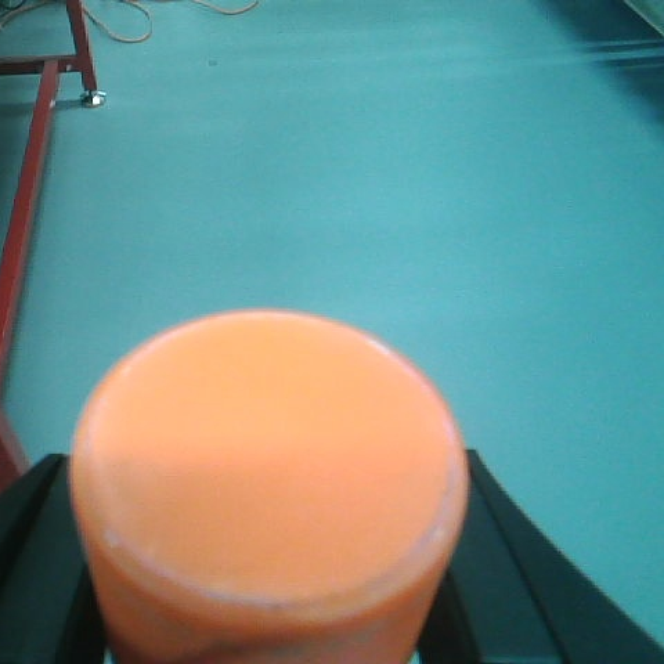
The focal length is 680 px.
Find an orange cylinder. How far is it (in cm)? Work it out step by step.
Location: (269, 458)
Edges: (71, 486), (468, 486)
Apparent size = 468 - 71 = 397 px
Real size: about 5.4 cm
Distance from the camera = focal length * real size / apparent size = 680 * 5.4 / 397 = 9.2 cm
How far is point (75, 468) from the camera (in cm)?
9.6
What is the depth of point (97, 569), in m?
0.09
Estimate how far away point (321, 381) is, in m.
0.11
